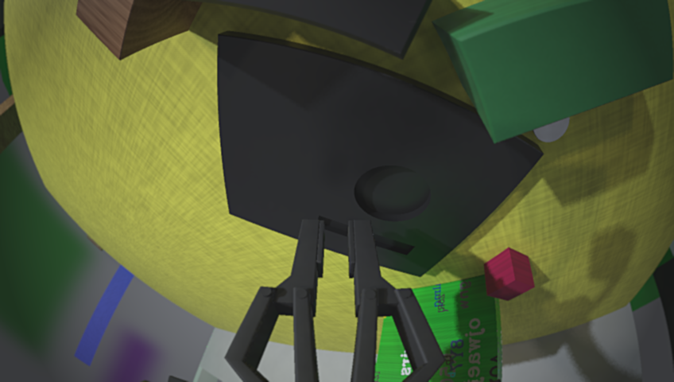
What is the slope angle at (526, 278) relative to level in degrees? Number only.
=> 89
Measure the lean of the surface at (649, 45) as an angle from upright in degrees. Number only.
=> 90
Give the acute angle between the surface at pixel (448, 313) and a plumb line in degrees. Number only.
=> 0
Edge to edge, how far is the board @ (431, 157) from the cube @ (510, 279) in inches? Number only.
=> 2
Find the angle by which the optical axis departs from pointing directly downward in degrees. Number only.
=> 46
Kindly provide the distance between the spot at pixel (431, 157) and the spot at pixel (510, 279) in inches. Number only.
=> 5
